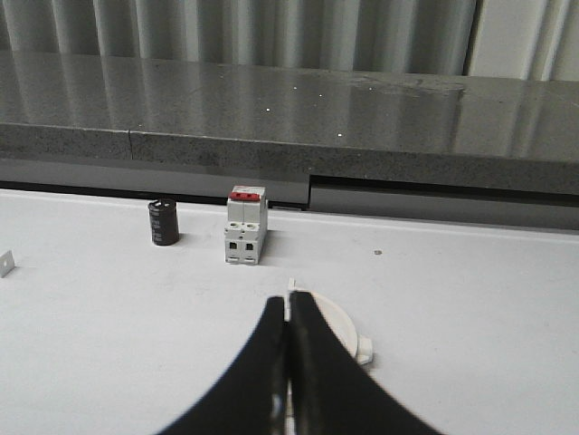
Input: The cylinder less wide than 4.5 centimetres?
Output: Yes.
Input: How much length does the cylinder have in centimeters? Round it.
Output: 5 centimetres.
